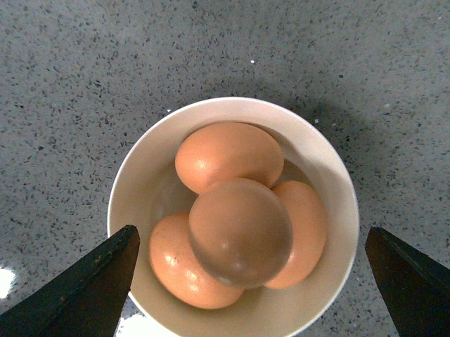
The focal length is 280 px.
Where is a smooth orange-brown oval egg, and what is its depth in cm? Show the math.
Position in the image: (304, 205)
Endpoints: (294, 284), (301, 182)
Span in the image = sqrt((301 - 294)^2 + (284 - 182)^2) = 102 px
Physical span ≈ 5.1 cm
Distance from the camera = focal length * physical span / span in the image = 280 * 5.1 / 102 = 14.0 cm
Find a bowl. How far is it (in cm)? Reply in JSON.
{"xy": [149, 192], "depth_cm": 15.3}
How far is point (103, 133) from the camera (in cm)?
17.9
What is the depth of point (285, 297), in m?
0.142
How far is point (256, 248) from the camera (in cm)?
9.5
